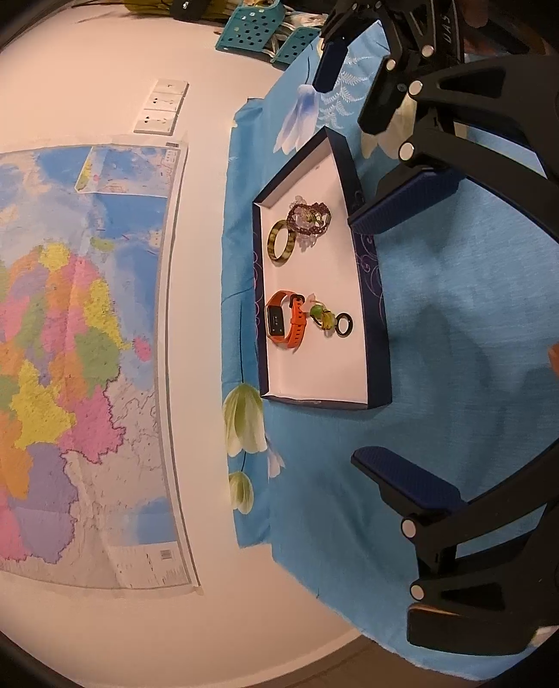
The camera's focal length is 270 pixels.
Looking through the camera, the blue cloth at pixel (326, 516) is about 0.258 meters away.
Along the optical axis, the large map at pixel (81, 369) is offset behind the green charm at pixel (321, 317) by 0.060 meters.
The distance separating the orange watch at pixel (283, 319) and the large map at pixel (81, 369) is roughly 0.317 meters.
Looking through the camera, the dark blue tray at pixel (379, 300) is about 0.207 meters away.
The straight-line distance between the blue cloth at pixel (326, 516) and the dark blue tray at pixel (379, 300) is 0.245 meters.
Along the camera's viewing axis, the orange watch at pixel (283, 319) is 0.351 meters out.
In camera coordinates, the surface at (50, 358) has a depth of 0.294 meters.
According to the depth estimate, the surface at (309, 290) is 0.302 meters from the camera.
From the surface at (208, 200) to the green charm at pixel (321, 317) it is 0.355 meters.
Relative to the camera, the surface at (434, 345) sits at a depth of 0.170 meters.
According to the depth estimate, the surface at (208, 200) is 0.446 meters from the camera.
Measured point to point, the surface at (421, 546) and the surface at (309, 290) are 0.278 meters apart.
